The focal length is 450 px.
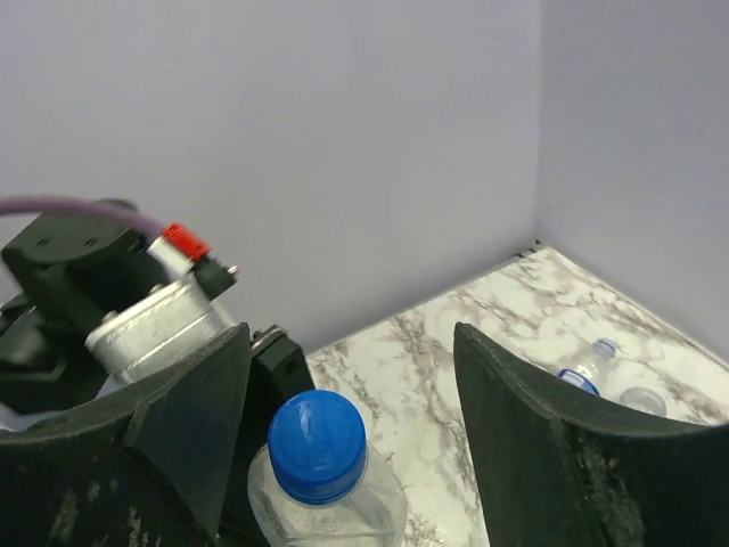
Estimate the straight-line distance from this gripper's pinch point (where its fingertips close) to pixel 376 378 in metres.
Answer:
0.620

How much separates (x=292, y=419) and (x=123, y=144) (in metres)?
0.538

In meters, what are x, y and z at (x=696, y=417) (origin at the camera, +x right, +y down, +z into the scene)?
(0.445, 0.191, 0.597)

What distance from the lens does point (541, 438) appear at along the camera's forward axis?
0.069 meters

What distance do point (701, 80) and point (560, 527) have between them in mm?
661

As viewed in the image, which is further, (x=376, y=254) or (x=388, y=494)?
(x=376, y=254)

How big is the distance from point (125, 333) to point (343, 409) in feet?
0.273

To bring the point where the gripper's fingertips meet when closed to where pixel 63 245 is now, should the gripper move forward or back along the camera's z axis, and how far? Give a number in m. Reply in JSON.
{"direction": "forward", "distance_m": 0.069}

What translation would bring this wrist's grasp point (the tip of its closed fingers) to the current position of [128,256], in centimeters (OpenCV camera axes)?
(-11.6, -2.9, 7.5)

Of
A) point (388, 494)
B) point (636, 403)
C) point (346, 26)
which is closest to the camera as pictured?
point (388, 494)

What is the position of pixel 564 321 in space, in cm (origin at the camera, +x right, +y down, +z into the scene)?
(33.7, 7.8, 76.3)

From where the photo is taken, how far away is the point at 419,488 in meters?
0.598

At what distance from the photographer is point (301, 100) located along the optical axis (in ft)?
2.005

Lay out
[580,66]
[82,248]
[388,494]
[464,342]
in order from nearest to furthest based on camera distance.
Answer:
[464,342] → [388,494] → [82,248] → [580,66]

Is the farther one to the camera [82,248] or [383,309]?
[383,309]

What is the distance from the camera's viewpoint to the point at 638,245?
2.374 feet

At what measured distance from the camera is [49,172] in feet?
1.746

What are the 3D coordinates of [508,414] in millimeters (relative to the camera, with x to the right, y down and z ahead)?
(27, 26, 85)

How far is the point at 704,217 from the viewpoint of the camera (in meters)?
0.602

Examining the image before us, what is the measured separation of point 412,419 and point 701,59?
599mm

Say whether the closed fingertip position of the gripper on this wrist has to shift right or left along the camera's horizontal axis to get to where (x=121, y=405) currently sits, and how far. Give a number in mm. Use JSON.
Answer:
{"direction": "left", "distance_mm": 41}

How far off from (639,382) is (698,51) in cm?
44.2

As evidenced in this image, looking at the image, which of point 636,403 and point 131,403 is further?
point 636,403

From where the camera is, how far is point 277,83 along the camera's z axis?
1.925ft

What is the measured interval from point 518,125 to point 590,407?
0.805 m

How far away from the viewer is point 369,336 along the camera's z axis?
826 millimetres

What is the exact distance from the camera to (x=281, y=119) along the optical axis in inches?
24.15
